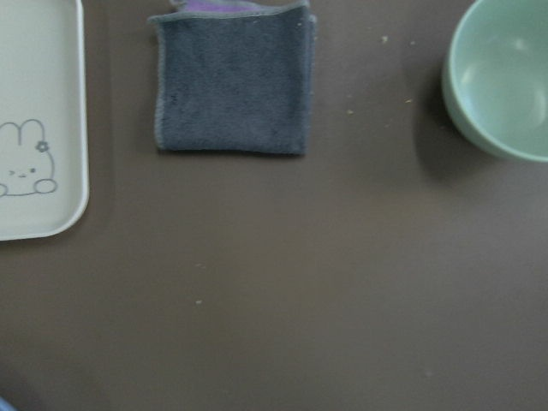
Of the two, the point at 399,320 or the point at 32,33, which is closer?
the point at 399,320

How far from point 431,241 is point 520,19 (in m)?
0.19

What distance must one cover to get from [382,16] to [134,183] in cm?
25.0

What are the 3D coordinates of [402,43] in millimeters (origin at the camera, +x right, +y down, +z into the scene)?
(108, -136, 334)

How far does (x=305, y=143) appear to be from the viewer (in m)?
0.32

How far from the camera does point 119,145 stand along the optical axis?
1.068 feet

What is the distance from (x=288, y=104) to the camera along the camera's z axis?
0.32 m

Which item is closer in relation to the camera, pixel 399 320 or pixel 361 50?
pixel 399 320

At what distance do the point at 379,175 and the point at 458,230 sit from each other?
3.02 inches

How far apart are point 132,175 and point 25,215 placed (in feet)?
0.30

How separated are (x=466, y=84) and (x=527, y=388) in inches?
9.66

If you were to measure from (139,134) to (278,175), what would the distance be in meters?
0.12

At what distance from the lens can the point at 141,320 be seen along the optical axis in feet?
1.02

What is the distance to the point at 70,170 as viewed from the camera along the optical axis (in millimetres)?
322

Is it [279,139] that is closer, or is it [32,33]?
[279,139]

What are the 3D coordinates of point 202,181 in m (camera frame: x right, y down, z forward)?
(-0.059, -0.018, 0.323)

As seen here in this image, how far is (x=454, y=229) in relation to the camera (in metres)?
0.32

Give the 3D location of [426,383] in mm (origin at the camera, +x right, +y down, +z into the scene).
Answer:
(118, 139, 307)

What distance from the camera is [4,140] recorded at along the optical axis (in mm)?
325

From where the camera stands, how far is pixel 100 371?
308mm

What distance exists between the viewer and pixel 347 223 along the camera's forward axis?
319 millimetres
